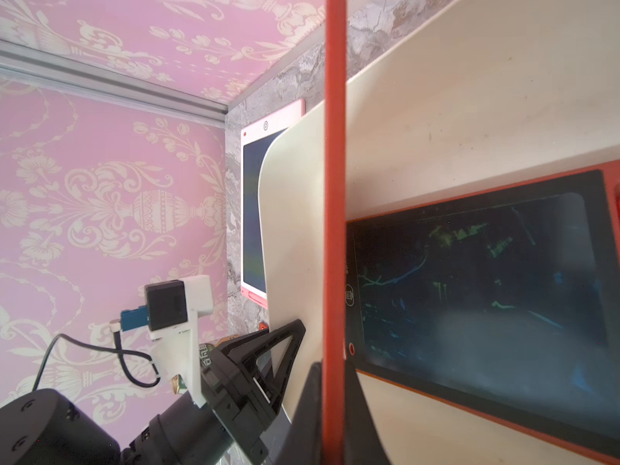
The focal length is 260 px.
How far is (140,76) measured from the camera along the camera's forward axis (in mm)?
488

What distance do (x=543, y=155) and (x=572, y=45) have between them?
5.5cm

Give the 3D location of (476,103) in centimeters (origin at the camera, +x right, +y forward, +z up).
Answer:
(11.8, 17.4, 8.5)

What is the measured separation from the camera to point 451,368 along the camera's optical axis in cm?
19.2

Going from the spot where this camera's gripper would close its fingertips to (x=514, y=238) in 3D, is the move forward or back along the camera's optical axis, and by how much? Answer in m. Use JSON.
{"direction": "forward", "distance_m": 0.061}

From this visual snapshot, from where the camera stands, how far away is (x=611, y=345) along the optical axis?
125 millimetres

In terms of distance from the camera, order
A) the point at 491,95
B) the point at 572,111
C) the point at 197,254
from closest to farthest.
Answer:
the point at 572,111
the point at 491,95
the point at 197,254

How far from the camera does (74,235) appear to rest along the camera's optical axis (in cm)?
48.0

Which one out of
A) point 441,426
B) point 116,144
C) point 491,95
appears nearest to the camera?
point 491,95

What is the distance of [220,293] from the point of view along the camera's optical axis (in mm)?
629

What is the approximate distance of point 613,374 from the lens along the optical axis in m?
0.125

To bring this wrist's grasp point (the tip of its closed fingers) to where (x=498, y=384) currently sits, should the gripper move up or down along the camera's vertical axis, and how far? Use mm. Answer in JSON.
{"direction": "down", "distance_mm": 46}

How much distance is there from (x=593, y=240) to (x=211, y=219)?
616mm

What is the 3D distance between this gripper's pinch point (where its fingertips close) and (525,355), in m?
0.142

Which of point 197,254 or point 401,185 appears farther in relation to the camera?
point 197,254

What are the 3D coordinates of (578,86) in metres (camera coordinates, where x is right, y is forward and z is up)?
(0.152, 0.135, 0.077)

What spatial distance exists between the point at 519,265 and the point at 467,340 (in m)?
0.063

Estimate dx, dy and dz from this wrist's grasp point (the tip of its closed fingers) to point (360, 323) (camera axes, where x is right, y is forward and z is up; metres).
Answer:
(0.044, 0.164, -0.036)

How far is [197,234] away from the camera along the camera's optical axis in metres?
0.597

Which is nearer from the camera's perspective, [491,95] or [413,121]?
[491,95]

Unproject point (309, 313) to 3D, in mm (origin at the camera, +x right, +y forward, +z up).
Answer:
(1, 293, -83)

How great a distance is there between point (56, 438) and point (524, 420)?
0.276m

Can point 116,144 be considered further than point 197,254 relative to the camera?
No

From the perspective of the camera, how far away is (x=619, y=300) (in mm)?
122

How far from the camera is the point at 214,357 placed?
23.9cm

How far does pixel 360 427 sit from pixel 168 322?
0.191 metres
